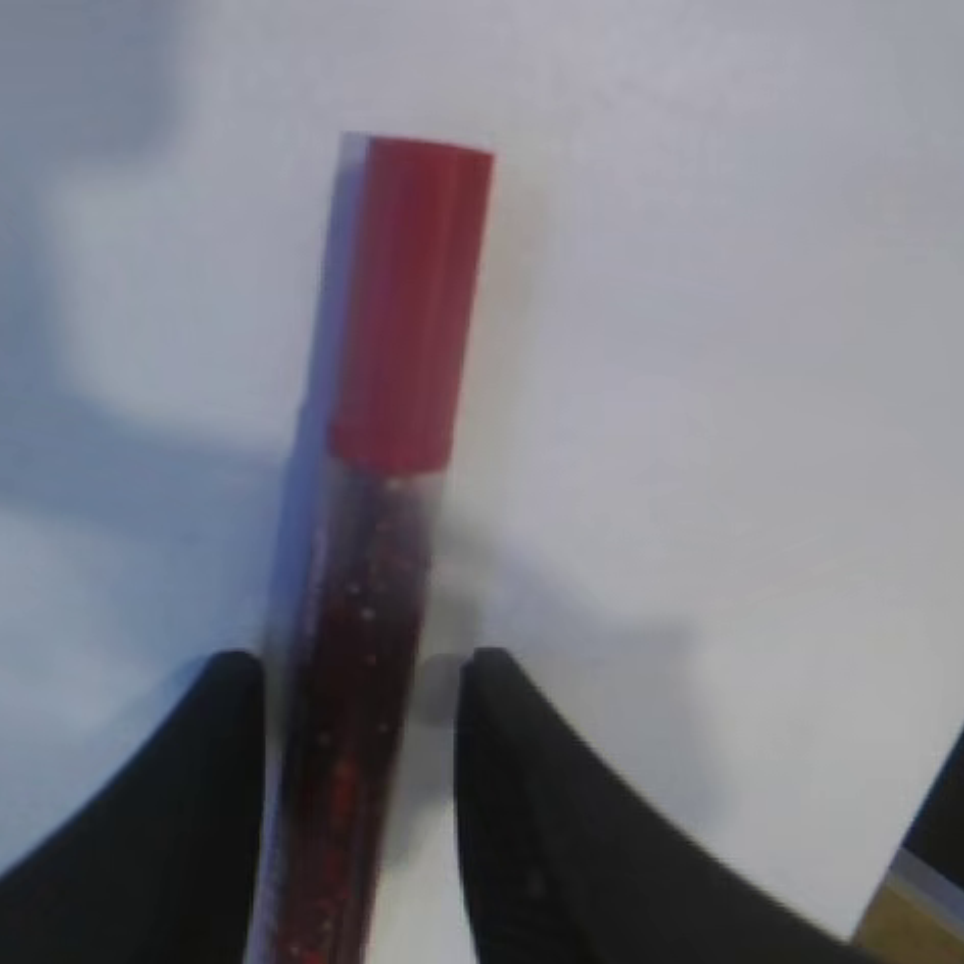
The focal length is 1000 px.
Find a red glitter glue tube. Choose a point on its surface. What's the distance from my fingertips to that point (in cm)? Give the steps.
Where the fingertips would meet: at (362, 720), depth ≈ 12.0 cm
Red glitter glue tube: at (421, 188), depth ≈ 9.5 cm
Forward = object depth - fingertip depth = 9.5 - 12.0 = -2.5 cm
Right of the fingertips ≈ 0.5 cm
Down from the fingertips ≈ -5.7 cm
Distance = √(forward² + right² + down²) = √((-2.5)² + 0.5² + (-5.7)²) = 6.2 cm
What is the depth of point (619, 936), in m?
0.065
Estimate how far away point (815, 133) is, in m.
0.104
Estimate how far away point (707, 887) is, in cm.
7.2
